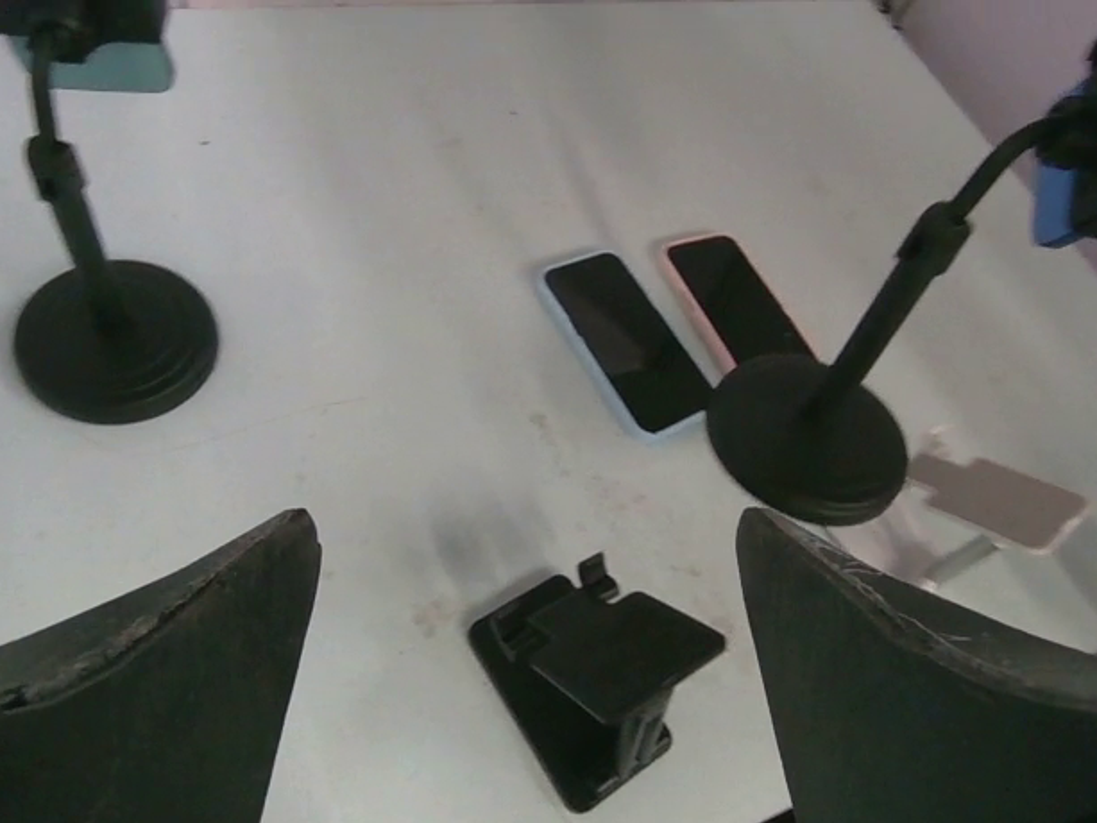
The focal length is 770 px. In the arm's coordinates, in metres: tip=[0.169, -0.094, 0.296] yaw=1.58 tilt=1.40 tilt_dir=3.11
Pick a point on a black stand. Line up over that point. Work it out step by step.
Black stand: pixel (586, 657)
Spot straight below the gripper: (404, 738)
Error right in the picture ≈ 0.073 m
Error up in the picture ≈ 0.024 m
Picture right, in the arm's axes = (cos(yaw), sin(yaw)) = (cos(1.58), sin(1.58)) = (-0.009, 1.000)
Picture up, in the arm's axes = (-sin(yaw), cos(yaw)) = (-1.000, -0.009)
Move = error right × picture right + error up × picture up = 0.073 × (-0.009, 1.000) + 0.024 × (-1.000, -0.009) = (-0.025, 0.073) m
New position = tip + move = (0.169, -0.094) + (-0.025, 0.073) = (0.144, -0.021) m
Distance to move = √((-0.025)² + 0.073²) = 0.077 m
Already lined up (within 0.02 m)? 0.077 ≥ 0.02, so no
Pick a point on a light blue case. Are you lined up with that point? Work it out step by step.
Light blue case: pixel (575, 340)
Spot straight below the gripper: (404, 738)
Error right in the picture ≈ 0.098 m
Error up in the picture ≈ 0.265 m
Picture right, in the arm's axes = (cos(yaw), sin(yaw)) = (cos(1.58), sin(1.58)) = (-0.009, 1.000)
Picture up, in the arm's axes = (-sin(yaw), cos(yaw)) = (-1.000, -0.009)
Move = error right × picture right + error up × picture up = 0.098 × (-0.009, 1.000) + 0.265 × (-1.000, -0.009) = (-0.266, 0.096) m
New position = tip + move = (0.169, -0.094) + (-0.266, 0.096) = (-0.097, 0.002) m
Distance to move = √((-0.266)² + 0.096²) = 0.283 m
Lined up (within 0.02 m)? 0.283 ≥ 0.02, so no
